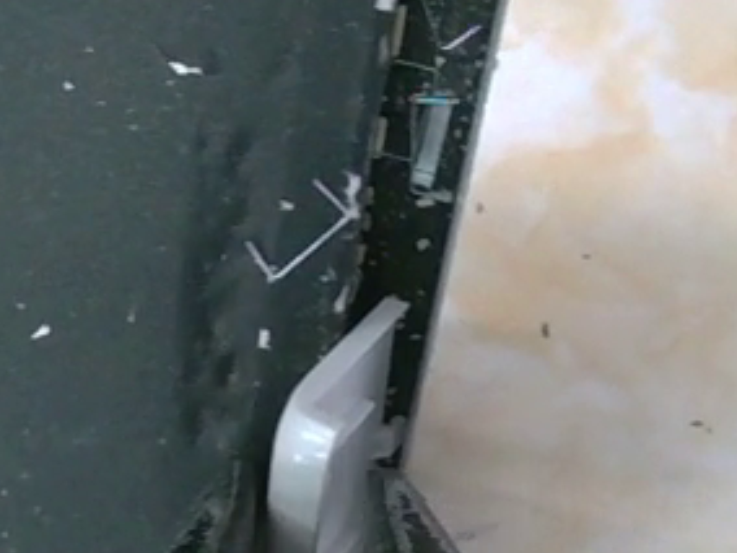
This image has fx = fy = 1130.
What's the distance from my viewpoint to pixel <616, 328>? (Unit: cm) 13.8 cm
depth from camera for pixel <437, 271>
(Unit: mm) 137 mm
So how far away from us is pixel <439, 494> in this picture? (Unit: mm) 149 mm
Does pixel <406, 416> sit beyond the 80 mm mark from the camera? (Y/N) Y
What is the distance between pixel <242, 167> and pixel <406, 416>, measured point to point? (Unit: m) 0.039 m
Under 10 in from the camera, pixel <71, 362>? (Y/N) Y
